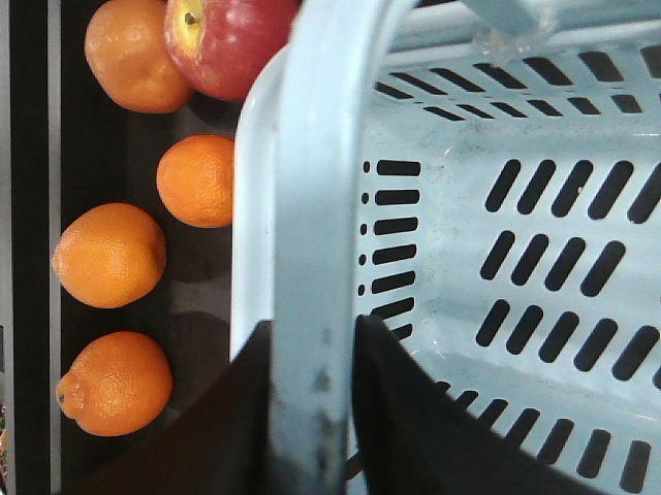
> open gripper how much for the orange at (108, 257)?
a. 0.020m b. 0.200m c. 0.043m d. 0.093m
d
